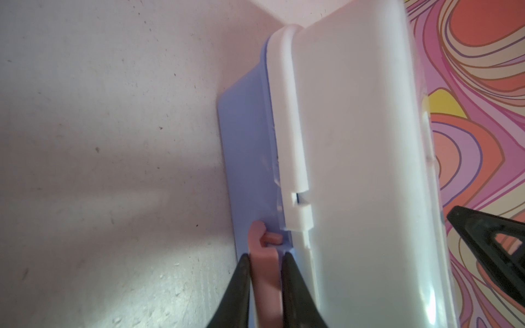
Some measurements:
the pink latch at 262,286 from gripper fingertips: 1 centimeter.
